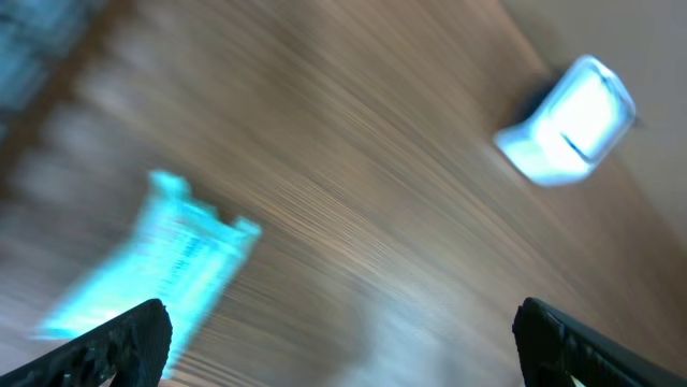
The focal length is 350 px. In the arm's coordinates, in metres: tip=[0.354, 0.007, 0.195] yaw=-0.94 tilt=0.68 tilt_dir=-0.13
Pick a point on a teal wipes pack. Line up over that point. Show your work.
Teal wipes pack: at (183, 256)
Spot straight below the gripper: (219, 242)
Error right in the image ≈ -0.024 m
Error up in the image ≈ -0.008 m
Image right, in the arm's axes = (cos(yaw), sin(yaw)) = (cos(-0.94), sin(-0.94)) = (0.590, -0.808)
Image up, in the arm's axes = (-sin(yaw), cos(yaw)) = (0.808, 0.590)
Move = error right × image right + error up × image up = -0.024 × (0.590, -0.808) + (-0.008) × (0.808, 0.590) = (-0.021, 0.015) m
New position = tip + move = (0.354, 0.007) + (-0.021, 0.015) = (0.333, 0.022) m
Length of the move = √((-0.021)² + 0.015²) = 0.026 m
Lined up to begin with (within 0.02 m)? 0.026 ≥ 0.02, so no
